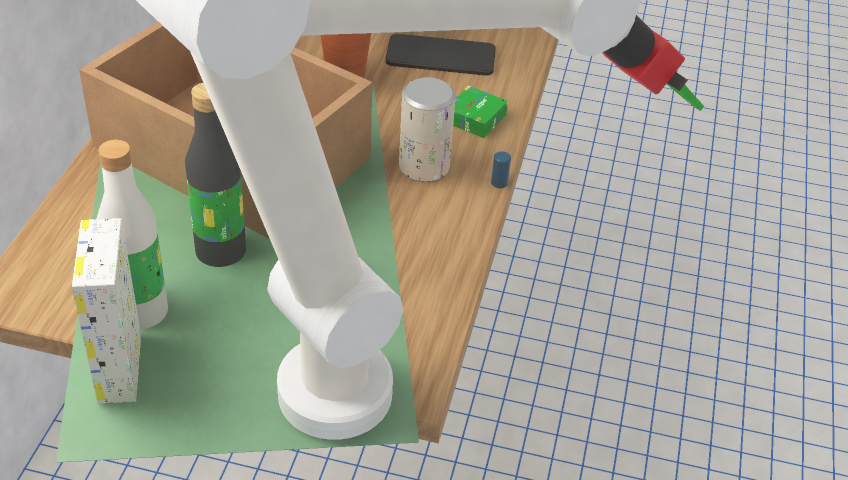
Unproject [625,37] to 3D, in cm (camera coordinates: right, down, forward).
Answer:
(20.2, -20.3, 117.7)

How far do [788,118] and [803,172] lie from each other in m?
0.217

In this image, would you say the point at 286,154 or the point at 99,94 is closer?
the point at 286,154

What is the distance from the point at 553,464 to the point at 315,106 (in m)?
0.962

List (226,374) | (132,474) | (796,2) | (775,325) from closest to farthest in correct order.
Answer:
(226,374) → (132,474) → (775,325) → (796,2)

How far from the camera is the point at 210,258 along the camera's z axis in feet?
4.489

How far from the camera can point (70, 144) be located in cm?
204.0

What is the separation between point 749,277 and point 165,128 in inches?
61.58

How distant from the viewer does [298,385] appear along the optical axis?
1207 mm

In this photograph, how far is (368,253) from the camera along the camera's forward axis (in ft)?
4.611

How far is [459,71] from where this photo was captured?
1.685 metres

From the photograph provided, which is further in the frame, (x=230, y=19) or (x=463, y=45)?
(x=463, y=45)

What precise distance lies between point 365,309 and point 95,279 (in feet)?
0.844

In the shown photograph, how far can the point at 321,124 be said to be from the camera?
1.394 m

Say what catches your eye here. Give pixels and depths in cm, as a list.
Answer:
- bottle (214, 188): 129.4 cm
- cylinder (501, 169): 148.3 cm

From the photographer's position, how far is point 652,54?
4.010 feet

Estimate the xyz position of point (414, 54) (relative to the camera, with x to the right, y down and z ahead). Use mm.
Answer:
(-14, -269, 1703)

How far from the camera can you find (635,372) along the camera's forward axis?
235.6 centimetres
